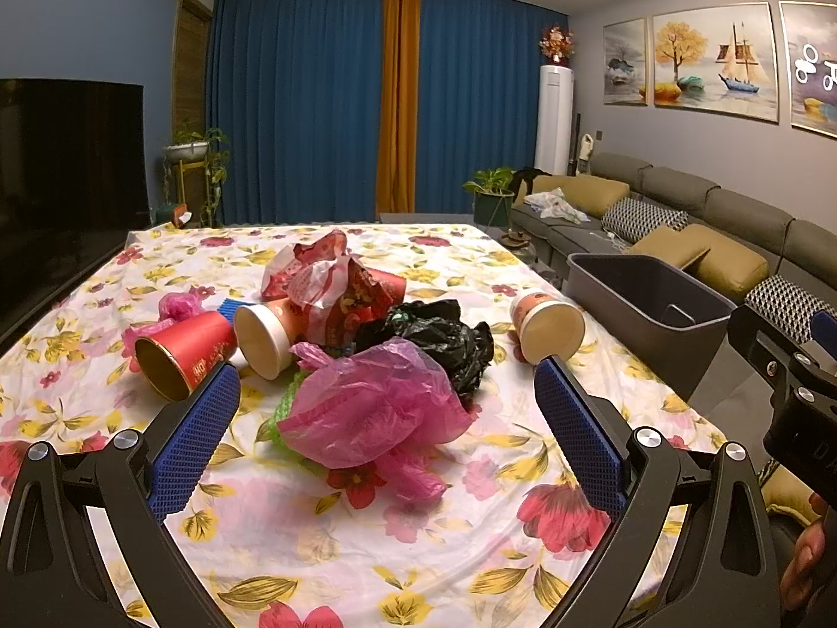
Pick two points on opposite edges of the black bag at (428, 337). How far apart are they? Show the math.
True span: about 9.9 cm
Endpoints: (384, 317), (488, 365)
Span in pixels = sqrt((488 - 384)^2 + (365 - 317)^2) = 115 px
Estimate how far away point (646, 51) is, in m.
2.041
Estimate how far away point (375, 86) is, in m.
3.108
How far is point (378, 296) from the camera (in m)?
0.299
